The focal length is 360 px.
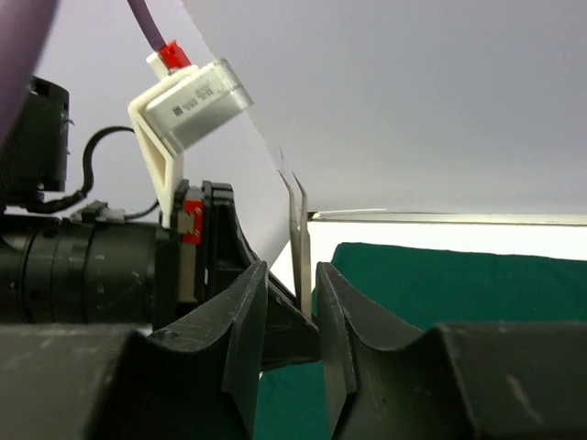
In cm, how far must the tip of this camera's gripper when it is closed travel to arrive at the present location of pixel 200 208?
4.6

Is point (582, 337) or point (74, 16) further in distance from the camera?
point (74, 16)

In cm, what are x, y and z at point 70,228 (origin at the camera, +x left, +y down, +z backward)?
(10.6, 0.5, -17.1)

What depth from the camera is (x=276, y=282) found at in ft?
0.696

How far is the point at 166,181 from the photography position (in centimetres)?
15.3

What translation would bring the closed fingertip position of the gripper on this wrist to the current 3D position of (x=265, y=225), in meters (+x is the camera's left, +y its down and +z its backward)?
(0.055, -0.005, -0.648)

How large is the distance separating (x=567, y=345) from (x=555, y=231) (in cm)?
62.5

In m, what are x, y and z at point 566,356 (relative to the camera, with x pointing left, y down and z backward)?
(-0.024, 0.012, -0.031)

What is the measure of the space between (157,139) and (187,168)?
1.669ft

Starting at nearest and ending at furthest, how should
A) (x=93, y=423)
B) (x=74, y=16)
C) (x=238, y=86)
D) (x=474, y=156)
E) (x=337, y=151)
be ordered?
(x=93, y=423), (x=238, y=86), (x=74, y=16), (x=474, y=156), (x=337, y=151)

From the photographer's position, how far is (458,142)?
0.565m

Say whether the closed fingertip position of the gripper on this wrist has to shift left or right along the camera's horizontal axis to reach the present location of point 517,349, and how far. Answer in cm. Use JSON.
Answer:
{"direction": "right", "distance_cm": 2.3}

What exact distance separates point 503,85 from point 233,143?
1.531 ft

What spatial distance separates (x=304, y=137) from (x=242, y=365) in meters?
0.663

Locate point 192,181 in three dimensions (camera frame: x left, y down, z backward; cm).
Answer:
(17.8, -6.6, -64.4)

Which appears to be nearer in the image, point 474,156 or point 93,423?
point 93,423

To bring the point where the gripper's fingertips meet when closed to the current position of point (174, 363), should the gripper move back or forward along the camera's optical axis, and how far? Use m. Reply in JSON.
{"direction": "back", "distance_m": 0.105}

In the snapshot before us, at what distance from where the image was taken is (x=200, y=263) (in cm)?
16.6

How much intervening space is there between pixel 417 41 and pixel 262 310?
48.0 cm

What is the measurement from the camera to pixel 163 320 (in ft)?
0.540

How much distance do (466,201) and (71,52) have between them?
65.9 centimetres

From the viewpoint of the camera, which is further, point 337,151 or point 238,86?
point 337,151

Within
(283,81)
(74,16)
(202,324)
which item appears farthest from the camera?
(283,81)

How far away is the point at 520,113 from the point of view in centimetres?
48.7

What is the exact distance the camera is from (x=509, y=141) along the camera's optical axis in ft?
1.714

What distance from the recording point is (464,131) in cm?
54.6

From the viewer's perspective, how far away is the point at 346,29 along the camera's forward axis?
52.2 cm
